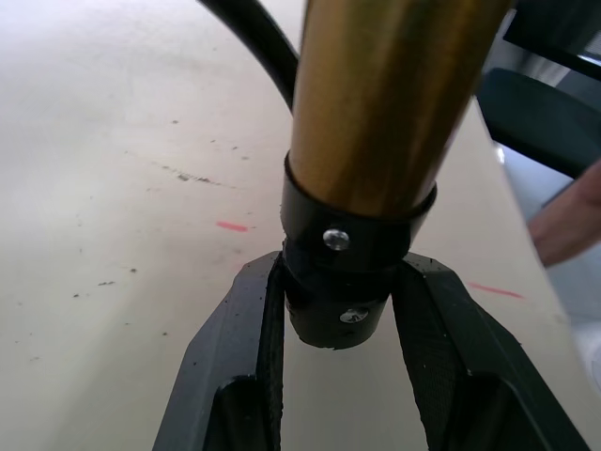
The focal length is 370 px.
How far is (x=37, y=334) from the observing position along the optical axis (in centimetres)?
9.8

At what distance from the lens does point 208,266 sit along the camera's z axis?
12.3cm

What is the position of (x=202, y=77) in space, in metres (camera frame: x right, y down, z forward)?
(-0.054, -0.082, 0.201)

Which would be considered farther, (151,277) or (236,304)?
(151,277)

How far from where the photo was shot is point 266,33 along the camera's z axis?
6.8 cm

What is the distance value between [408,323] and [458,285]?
14 mm

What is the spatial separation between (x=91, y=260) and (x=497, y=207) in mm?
183

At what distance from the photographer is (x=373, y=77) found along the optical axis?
5.0 cm

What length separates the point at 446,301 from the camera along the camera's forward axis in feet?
0.23

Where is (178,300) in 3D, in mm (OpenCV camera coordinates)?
(-37, 22, 112)

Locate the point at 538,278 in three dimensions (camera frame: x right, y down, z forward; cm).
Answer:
(10.5, 2.3, 15.9)

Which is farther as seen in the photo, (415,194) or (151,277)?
(151,277)

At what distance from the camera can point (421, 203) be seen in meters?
0.07

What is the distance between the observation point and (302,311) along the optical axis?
0.09 metres

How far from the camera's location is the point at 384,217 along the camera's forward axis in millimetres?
65

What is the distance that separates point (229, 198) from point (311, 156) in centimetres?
9.0

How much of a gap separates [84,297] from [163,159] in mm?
67

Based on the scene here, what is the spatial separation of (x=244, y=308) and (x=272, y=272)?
15mm

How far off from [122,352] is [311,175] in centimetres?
7.5

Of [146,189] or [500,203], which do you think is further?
[500,203]

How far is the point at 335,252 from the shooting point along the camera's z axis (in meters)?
0.07

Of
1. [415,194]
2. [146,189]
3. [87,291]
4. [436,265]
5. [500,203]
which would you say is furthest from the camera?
[500,203]

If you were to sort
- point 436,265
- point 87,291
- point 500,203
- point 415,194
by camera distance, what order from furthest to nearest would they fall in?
point 500,203
point 87,291
point 436,265
point 415,194
